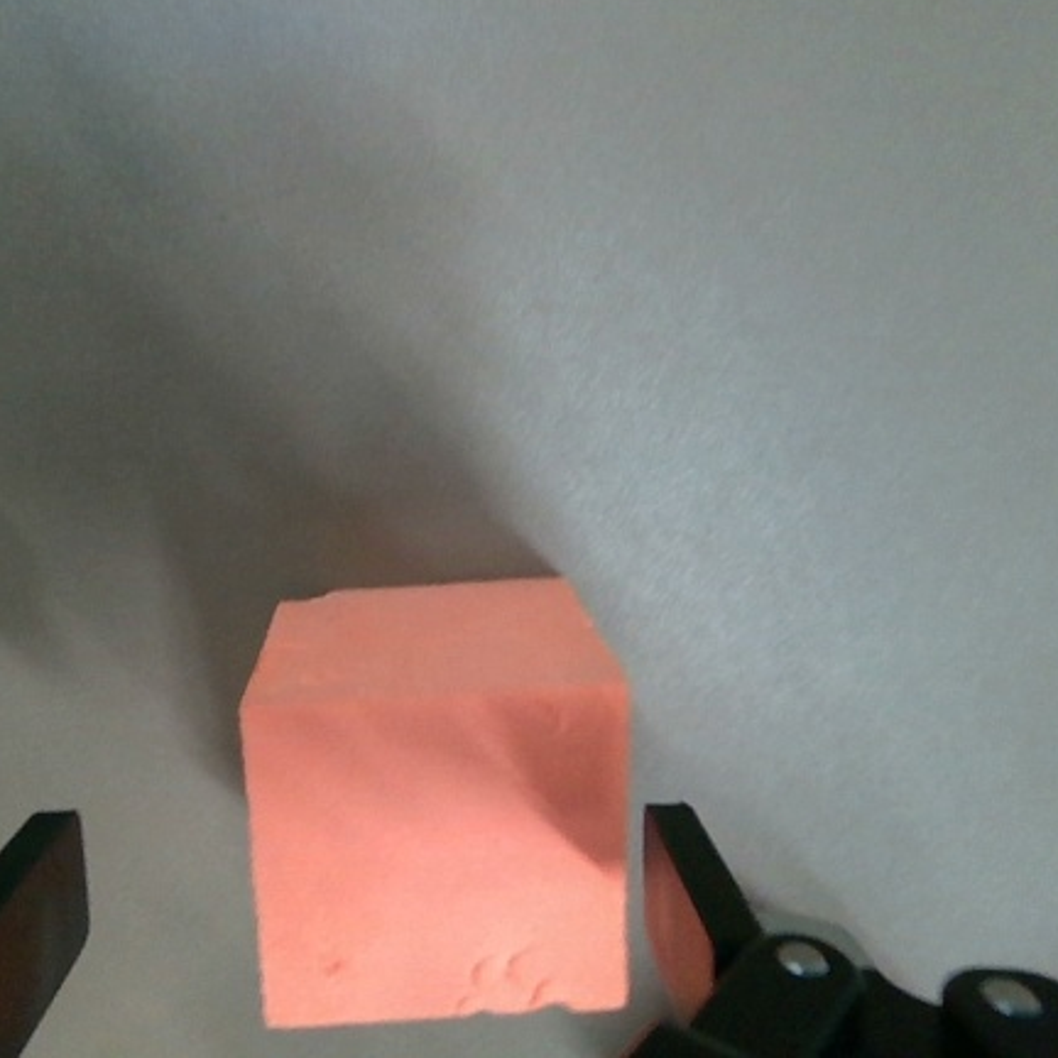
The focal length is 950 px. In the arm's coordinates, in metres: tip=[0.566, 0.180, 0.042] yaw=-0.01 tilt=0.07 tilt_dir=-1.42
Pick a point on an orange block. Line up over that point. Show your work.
Orange block: at (437, 733)
Going straight down, the gripper lands at: (367, 819)
Gap right in the image ≈ 0.012 m
Gap up in the image ≈ 0.023 m
Image right, in the arm's axes = (cos(yaw), sin(yaw)) = (cos(-0.01), sin(-0.01)) = (1.000, -0.010)
Image up, in the arm's axes = (-sin(yaw), cos(yaw)) = (0.010, 1.000)
Move = gap right × image right + gap up × image up = 0.012 × (1.000, -0.010) + 0.023 × (0.010, 1.000) = (0.012, 0.023) m
Target = tip + move = (0.566, 0.180) + (0.012, 0.023) = (0.578, 0.203) m
Distance to move = √(0.012² + 0.023²) = 0.026 m
Lined up before moving (within 0.02 m)? 0.026 ≥ 0.02, so no
